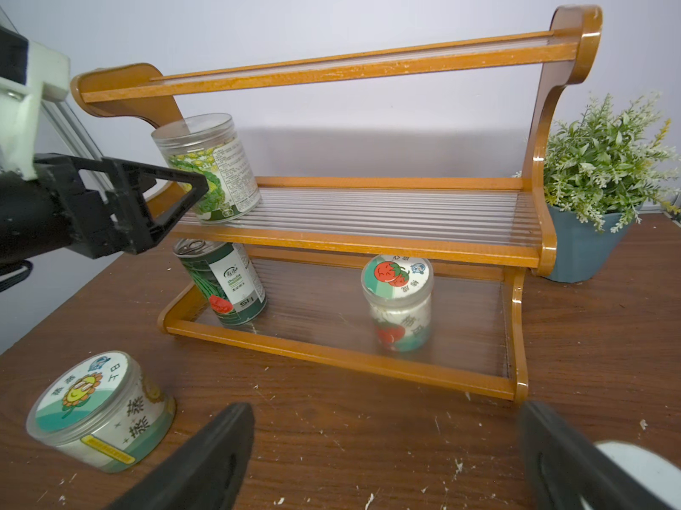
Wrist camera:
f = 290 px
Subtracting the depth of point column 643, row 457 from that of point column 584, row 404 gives one hundred fourteen millimetres.
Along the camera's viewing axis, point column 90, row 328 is five hundred twenty-nine millimetres out.
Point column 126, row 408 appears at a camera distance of three hundred eleven millimetres.
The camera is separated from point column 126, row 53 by five hundred sixty-eight millimetres.
